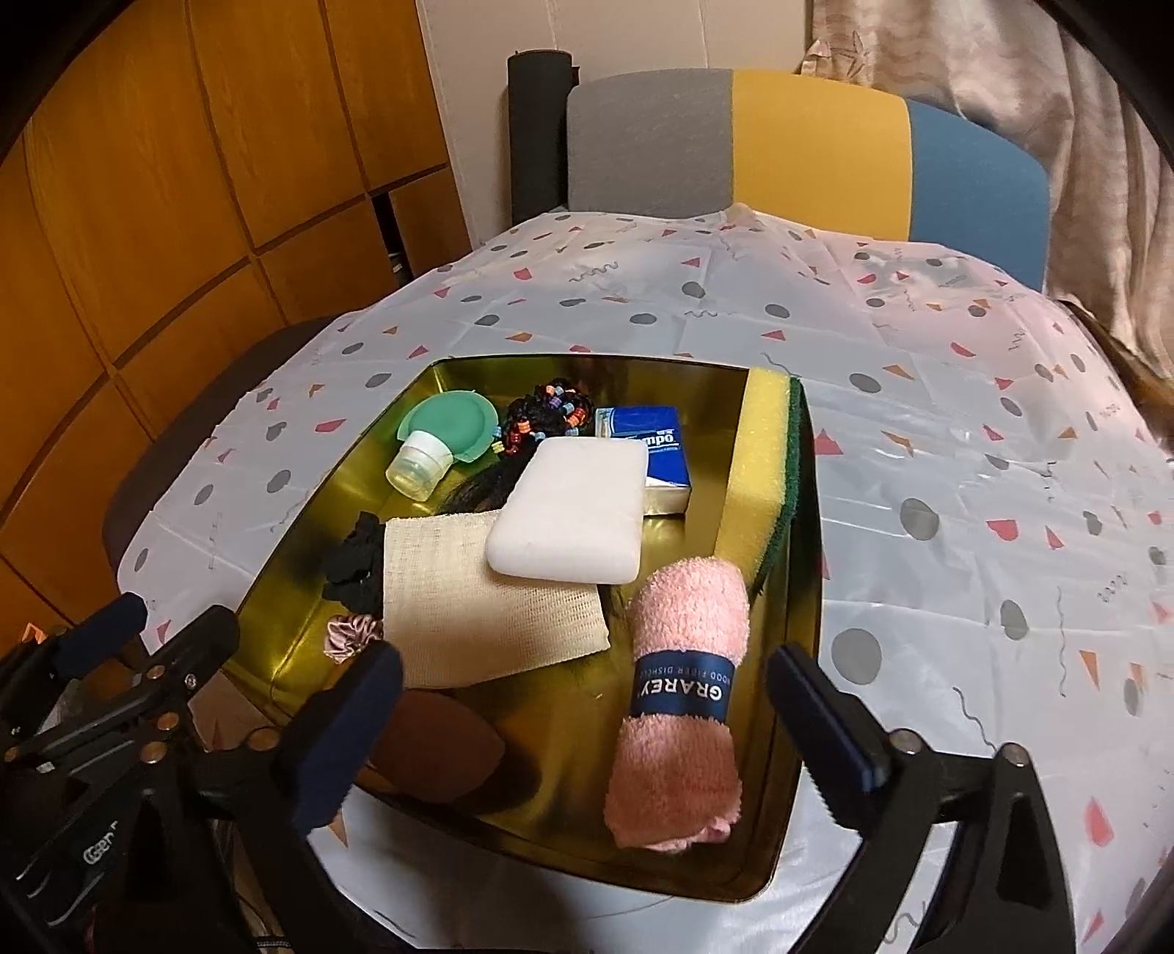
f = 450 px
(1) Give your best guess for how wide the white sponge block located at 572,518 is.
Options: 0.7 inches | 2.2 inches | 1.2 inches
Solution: 2.2 inches
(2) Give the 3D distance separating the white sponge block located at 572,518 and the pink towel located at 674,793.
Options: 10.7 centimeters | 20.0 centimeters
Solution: 10.7 centimeters
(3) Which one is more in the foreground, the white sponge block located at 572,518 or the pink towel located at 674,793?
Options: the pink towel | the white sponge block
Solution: the pink towel
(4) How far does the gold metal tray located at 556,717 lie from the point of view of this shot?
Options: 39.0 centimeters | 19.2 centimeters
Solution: 19.2 centimeters
